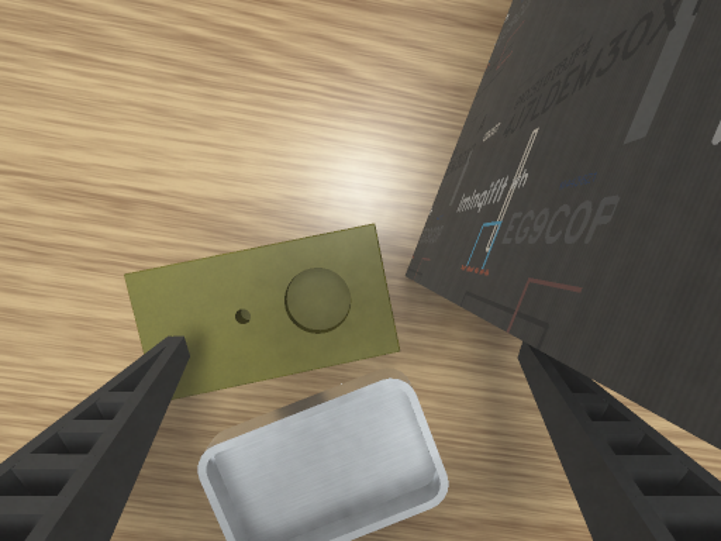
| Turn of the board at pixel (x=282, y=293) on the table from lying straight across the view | 12° |
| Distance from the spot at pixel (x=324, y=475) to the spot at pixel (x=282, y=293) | 6.7 cm |
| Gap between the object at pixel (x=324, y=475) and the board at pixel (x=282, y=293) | 0.7 cm |
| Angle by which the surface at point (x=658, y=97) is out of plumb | 0° |
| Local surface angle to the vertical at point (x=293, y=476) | 90° |
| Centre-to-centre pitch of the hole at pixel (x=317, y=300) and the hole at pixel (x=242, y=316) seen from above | 2.5 cm |
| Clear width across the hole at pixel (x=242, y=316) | 0.5 cm |
